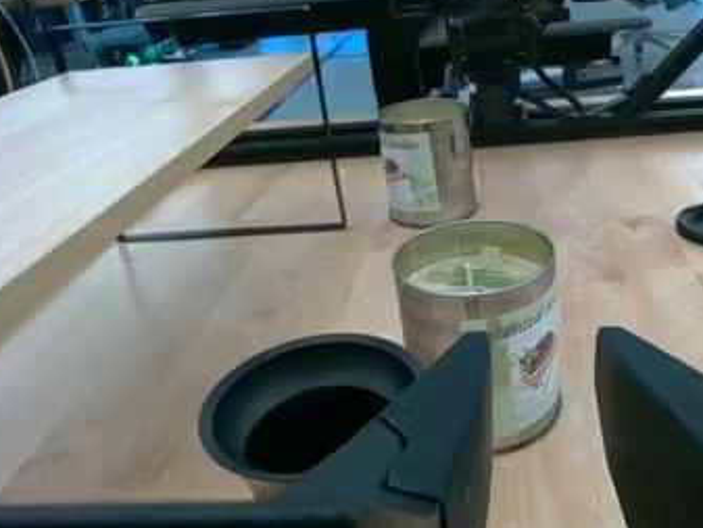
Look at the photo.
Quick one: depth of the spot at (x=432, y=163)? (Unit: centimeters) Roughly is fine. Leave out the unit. 53
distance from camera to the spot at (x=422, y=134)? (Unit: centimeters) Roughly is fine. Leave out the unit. 52
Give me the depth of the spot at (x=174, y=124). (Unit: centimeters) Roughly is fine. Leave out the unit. 37
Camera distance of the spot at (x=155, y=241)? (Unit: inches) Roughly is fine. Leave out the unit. 25
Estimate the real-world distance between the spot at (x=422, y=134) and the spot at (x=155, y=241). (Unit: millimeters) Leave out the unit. 256
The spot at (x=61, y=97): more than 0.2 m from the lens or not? yes
